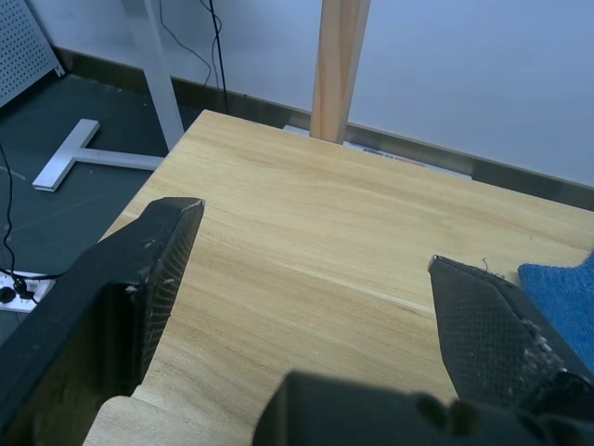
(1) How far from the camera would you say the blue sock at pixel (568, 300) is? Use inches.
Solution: Somewhere near 7.8 inches.
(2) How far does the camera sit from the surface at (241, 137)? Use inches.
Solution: 11.7 inches or so.
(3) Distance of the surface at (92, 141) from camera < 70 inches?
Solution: yep
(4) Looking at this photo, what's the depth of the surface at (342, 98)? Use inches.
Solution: Around 10.6 inches.
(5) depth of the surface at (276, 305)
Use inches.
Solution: It's 8.5 inches away.
